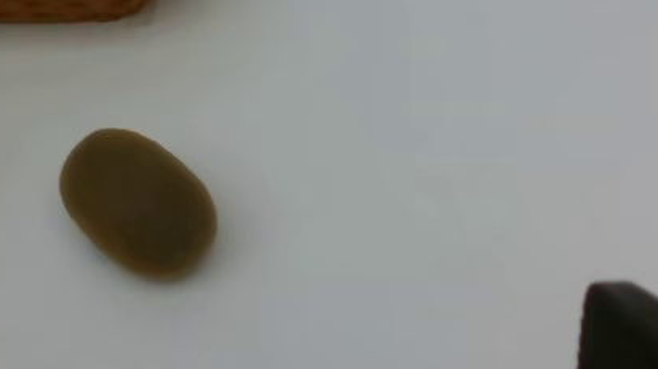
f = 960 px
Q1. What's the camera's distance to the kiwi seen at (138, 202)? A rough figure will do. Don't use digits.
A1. Seventeen inches.

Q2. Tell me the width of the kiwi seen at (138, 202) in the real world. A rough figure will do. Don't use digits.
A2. Two inches.

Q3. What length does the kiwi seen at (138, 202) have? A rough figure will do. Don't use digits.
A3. Three inches.

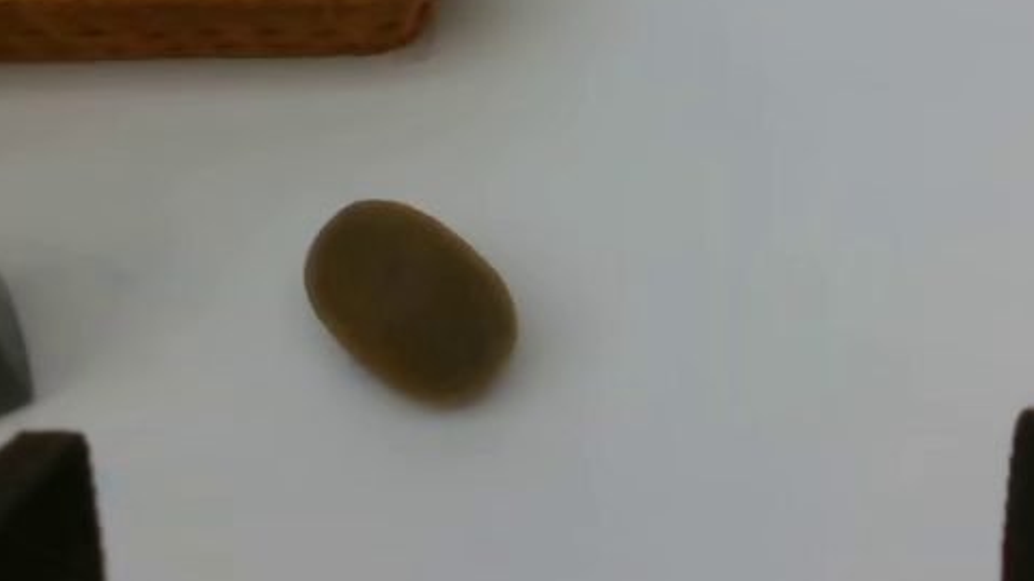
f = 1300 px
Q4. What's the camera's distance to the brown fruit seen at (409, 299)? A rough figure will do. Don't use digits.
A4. Seventeen inches.

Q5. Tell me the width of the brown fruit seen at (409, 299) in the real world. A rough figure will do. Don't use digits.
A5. Two inches.

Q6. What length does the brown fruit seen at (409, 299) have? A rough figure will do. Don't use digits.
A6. Three inches.

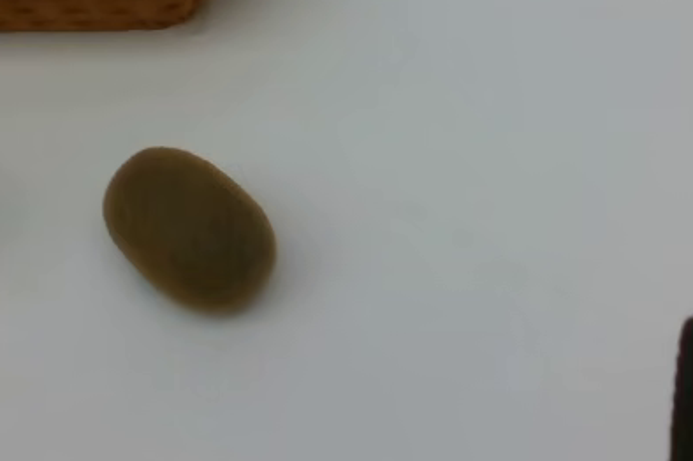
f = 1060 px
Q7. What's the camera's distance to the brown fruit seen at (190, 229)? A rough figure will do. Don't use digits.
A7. Seventeen inches.

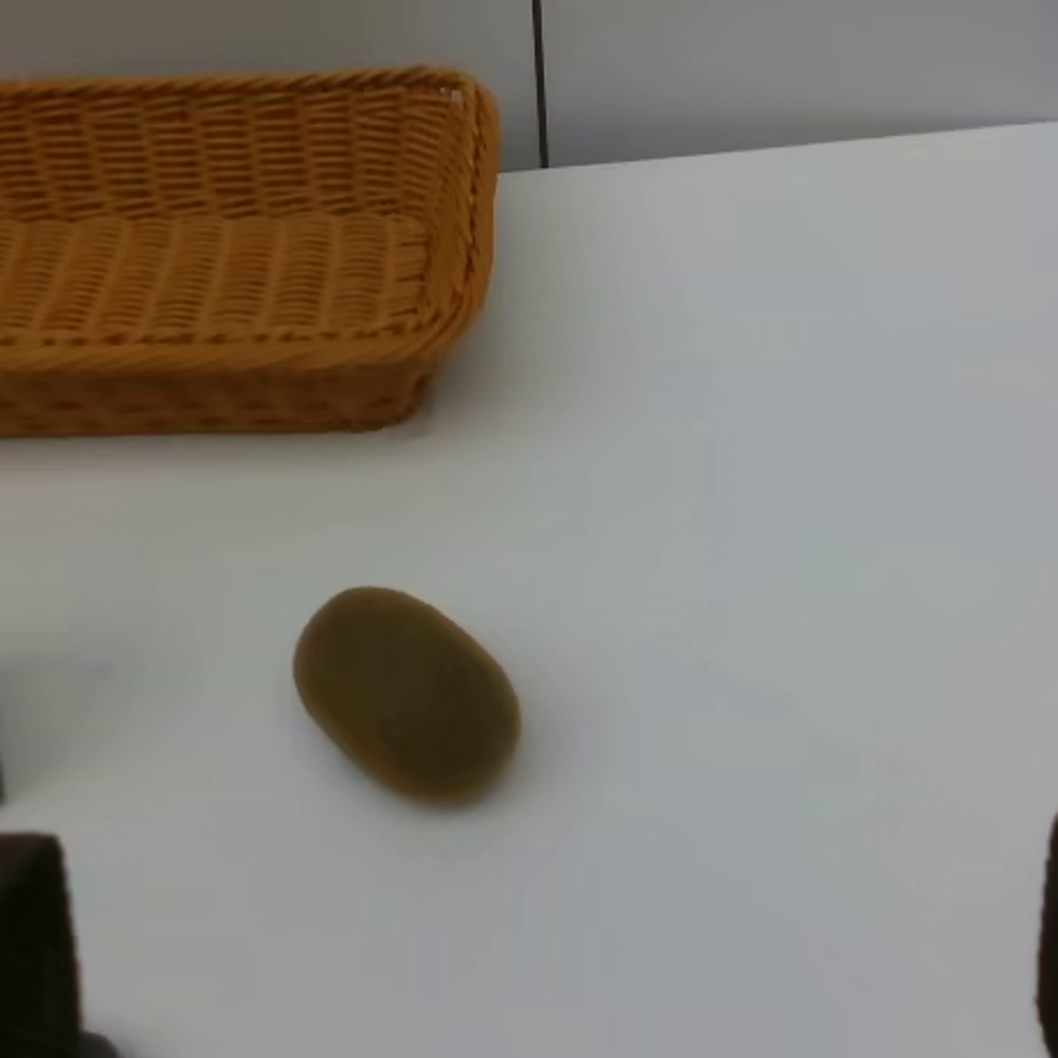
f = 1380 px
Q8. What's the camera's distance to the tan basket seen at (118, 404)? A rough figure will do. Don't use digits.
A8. Twenty-one inches.

